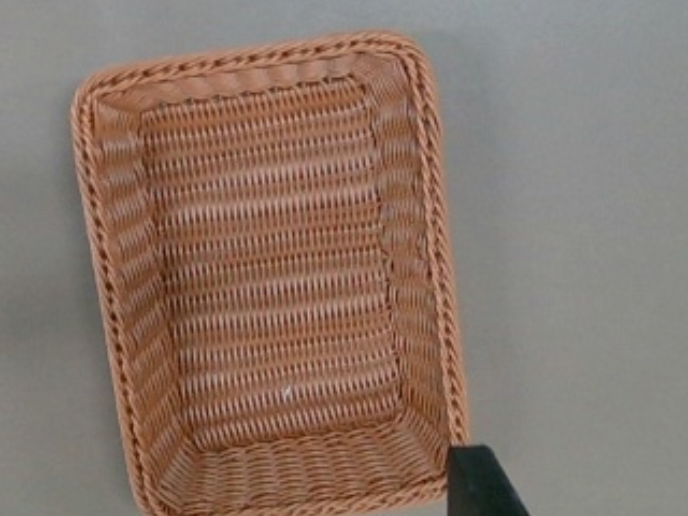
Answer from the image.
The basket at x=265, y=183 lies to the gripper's right.
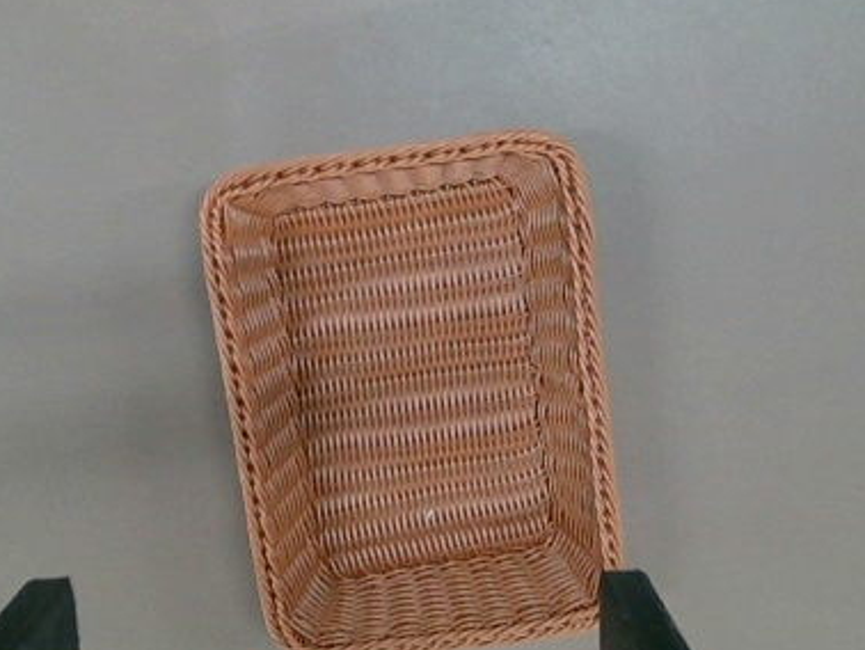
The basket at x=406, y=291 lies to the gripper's right.
